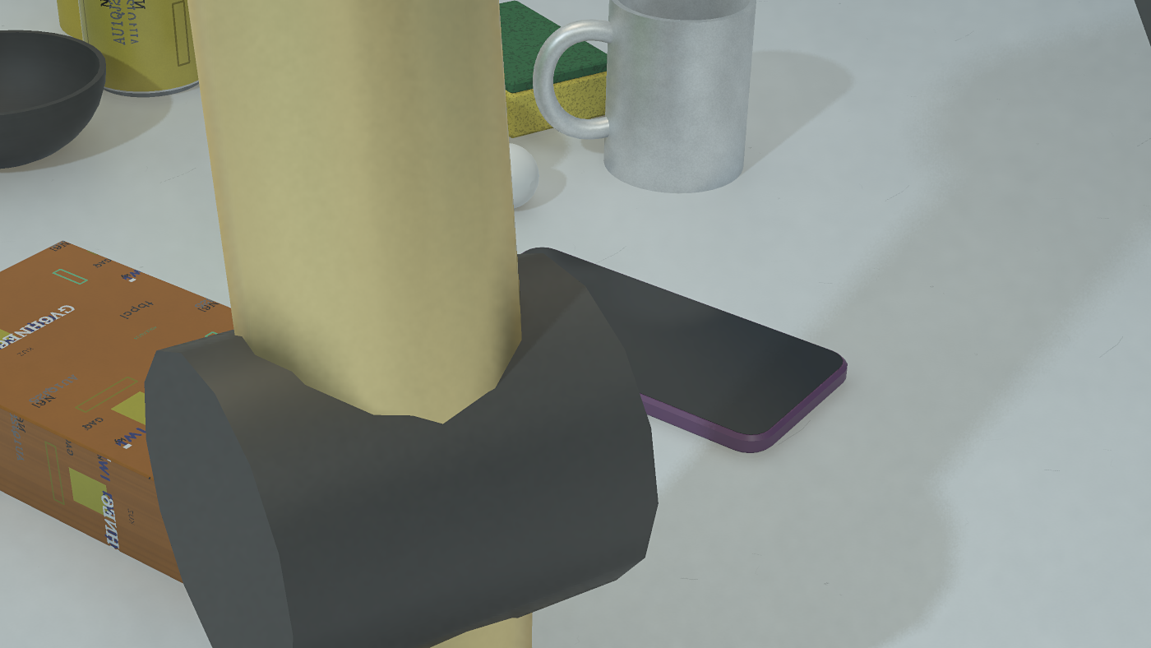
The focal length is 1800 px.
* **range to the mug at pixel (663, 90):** 83.9 cm
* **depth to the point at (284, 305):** 39.5 cm
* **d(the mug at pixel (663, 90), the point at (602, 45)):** 19.3 cm
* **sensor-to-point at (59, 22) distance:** 102.9 cm
